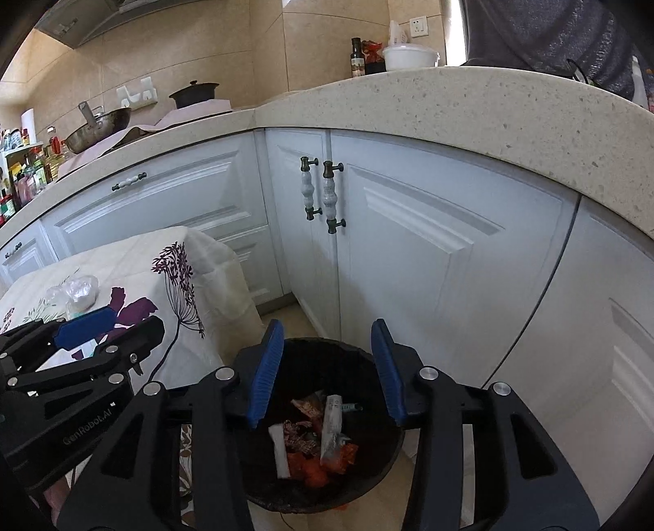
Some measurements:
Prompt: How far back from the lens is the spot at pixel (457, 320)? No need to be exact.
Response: roughly 24 cm

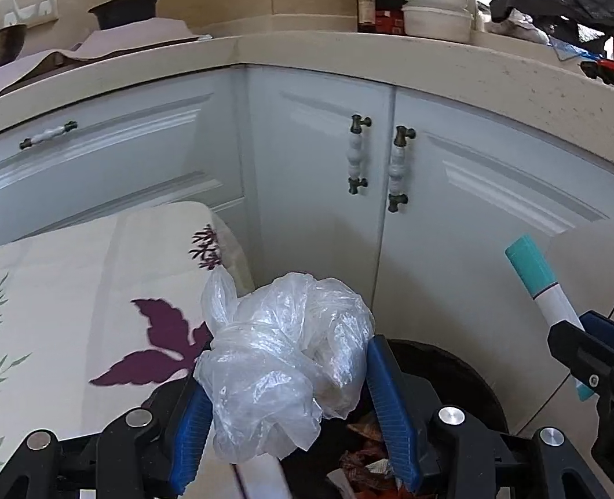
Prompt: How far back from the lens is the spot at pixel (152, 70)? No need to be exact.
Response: roughly 55 cm

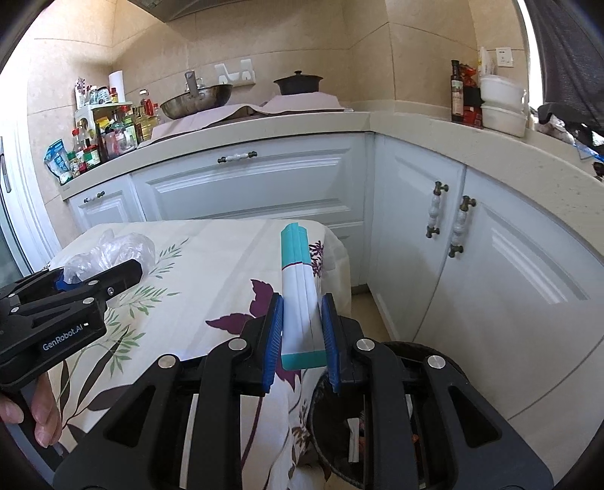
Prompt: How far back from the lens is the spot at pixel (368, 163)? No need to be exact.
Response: roughly 69 cm

